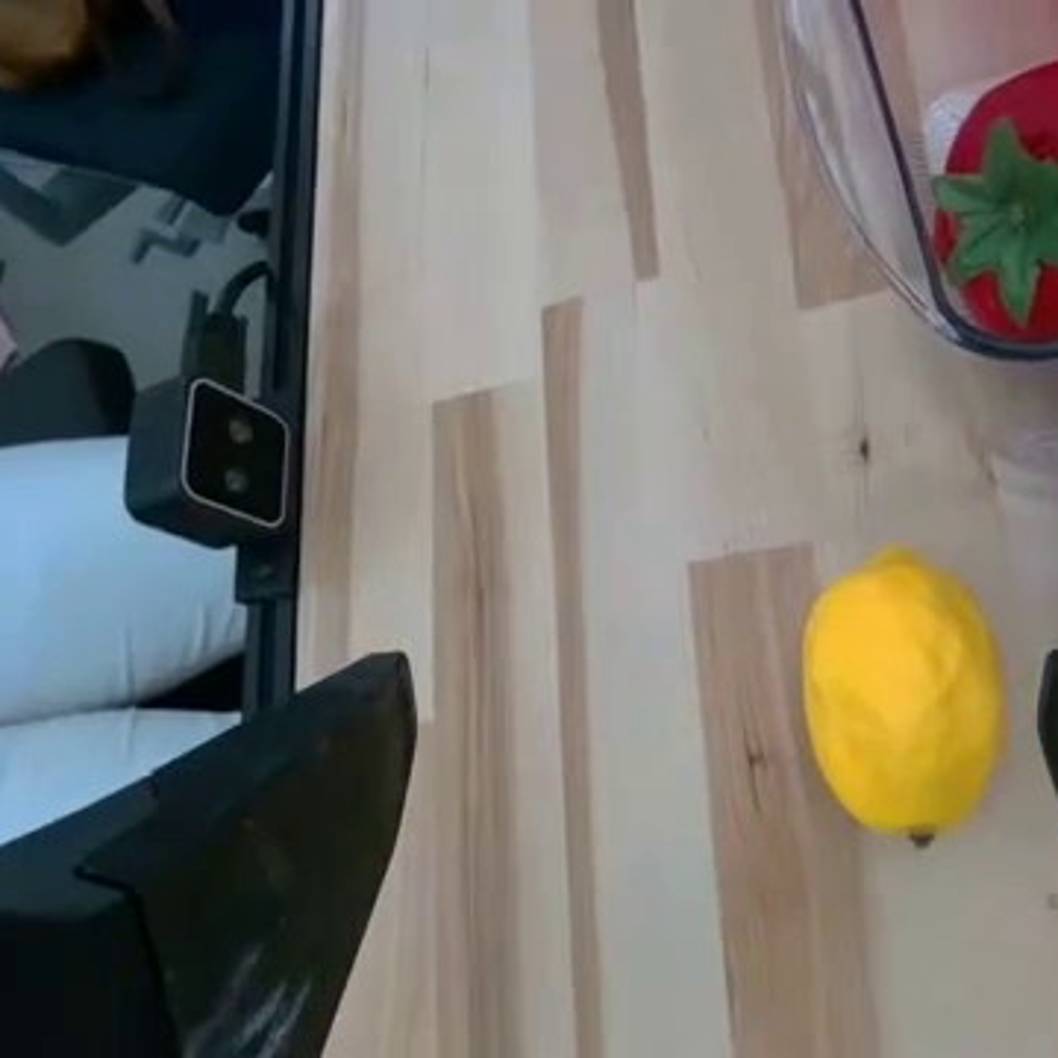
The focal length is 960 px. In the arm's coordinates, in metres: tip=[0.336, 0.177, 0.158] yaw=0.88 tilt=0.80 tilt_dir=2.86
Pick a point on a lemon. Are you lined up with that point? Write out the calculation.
Lemon: pixel (900, 697)
Going straight down, the gripper lands at: (890, 796)
Offset right in the image ≈ 0.005 m
Offset up in the image ≈ 0.021 m
Image right, in the arm's axes = (cos(yaw), sin(yaw)) = (cos(0.88), sin(0.88)) = (0.637, 0.771)
Image up, in the arm's axes = (-sin(yaw), cos(yaw)) = (-0.771, 0.637)
Move = offset right × image right + offset up × image up = 0.005 × (0.637, 0.771) + 0.021 × (-0.771, 0.637) = (-0.013, 0.017) m
New position = tip + move = (0.336, 0.177) + (-0.013, 0.017) = (0.323, 0.194) m
Distance to move = √((-0.013)² + 0.017²) = 0.021 m
Lined up (within 0.02 m)? 0.021 ≥ 0.02, so no
